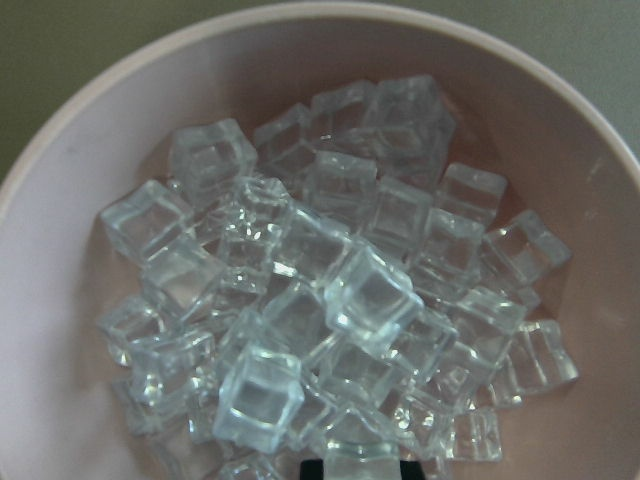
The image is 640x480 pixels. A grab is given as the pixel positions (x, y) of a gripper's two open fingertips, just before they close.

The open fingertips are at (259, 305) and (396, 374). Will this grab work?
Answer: Yes

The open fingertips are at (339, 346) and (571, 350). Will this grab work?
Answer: No

